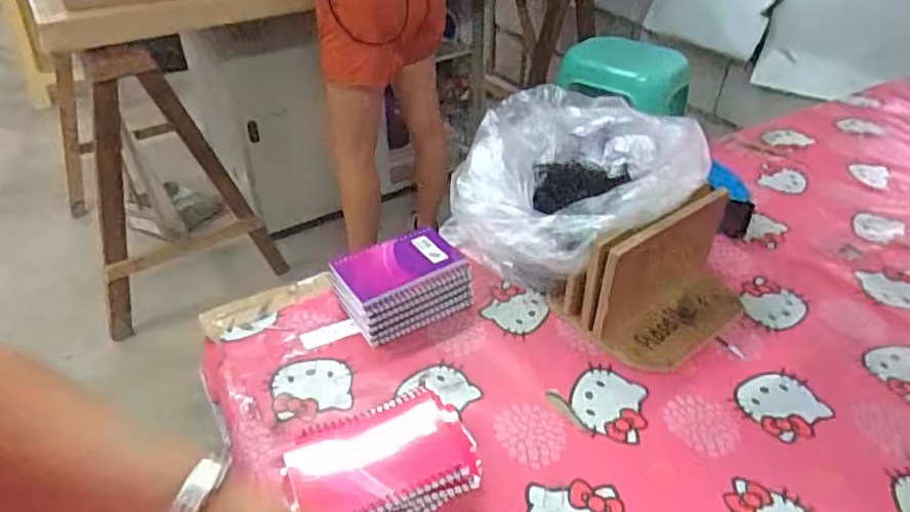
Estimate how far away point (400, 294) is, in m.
0.631
